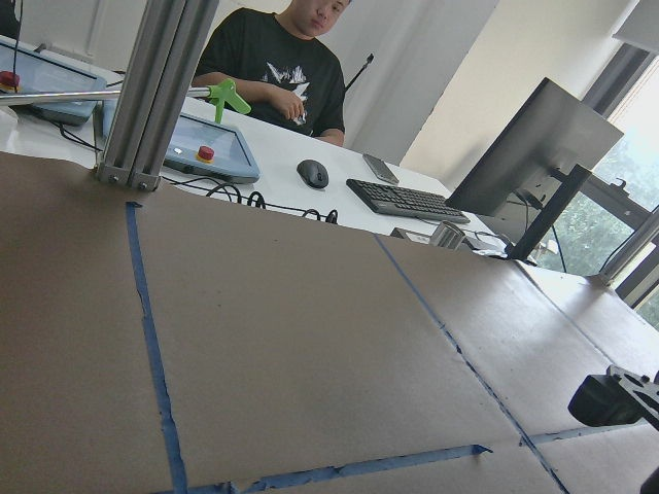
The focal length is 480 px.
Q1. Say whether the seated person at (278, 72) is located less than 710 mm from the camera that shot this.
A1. Nope.

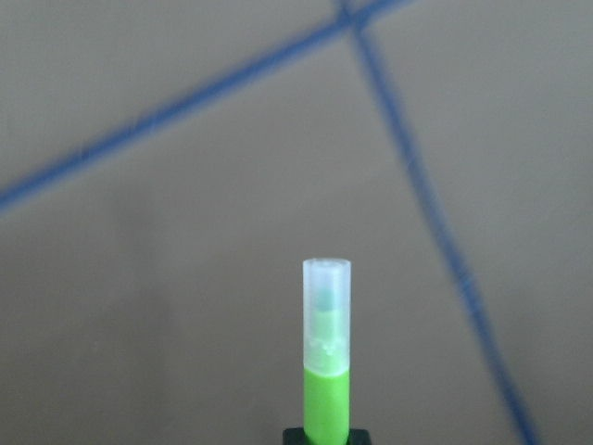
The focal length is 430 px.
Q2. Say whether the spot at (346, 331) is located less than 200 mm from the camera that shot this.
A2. Yep.

